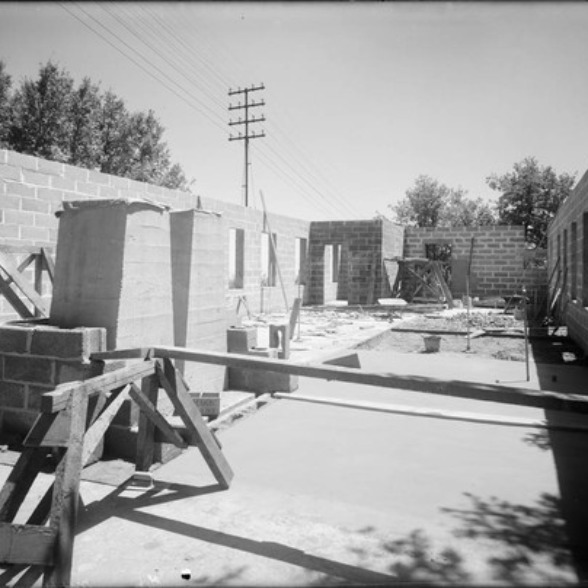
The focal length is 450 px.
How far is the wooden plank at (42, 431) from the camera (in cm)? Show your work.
Opposite edges: (27, 434), (65, 434)
True span ≈ 18.0 cm
Span in pixels = 65 - 27 = 38 px
Depth = focal length × true span / span in pixels = 450 × 18.0 / 38 = 213.2 cm
